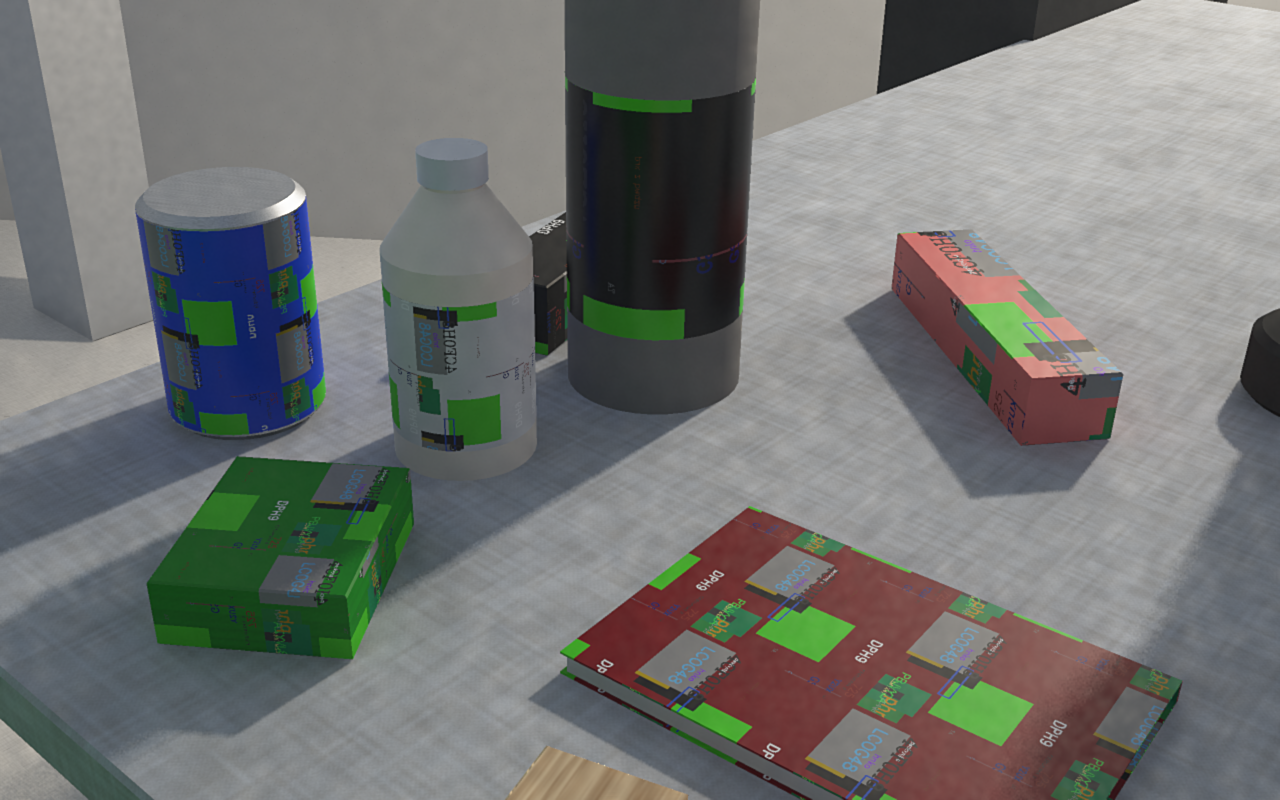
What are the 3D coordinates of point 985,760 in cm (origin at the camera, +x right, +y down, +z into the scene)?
(11.2, 11.7, 45.0)

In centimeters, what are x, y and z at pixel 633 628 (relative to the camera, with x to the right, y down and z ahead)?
(-0.2, 8.4, 50.8)

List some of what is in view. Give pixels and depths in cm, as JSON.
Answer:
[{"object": "book", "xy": [867, 677], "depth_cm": 48.6}, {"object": "box", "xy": [1006, 339], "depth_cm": 67.0}]

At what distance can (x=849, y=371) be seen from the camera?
717 mm

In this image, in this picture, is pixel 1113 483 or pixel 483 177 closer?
pixel 483 177

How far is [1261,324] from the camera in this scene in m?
0.693

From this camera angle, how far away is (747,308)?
2.572ft

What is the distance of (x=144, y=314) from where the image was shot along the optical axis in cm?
258.1

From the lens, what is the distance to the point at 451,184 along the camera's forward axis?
0.569 meters

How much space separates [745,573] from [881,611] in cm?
5.5

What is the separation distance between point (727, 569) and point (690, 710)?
8.4cm

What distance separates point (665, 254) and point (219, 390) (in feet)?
0.694

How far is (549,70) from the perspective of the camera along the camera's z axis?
276.8cm

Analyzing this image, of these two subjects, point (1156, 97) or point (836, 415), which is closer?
point (836, 415)

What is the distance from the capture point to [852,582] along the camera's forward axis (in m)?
0.536

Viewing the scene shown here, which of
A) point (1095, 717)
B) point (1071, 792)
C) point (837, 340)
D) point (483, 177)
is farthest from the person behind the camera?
point (837, 340)

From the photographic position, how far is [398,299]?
0.584 m

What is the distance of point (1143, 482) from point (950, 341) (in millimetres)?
138
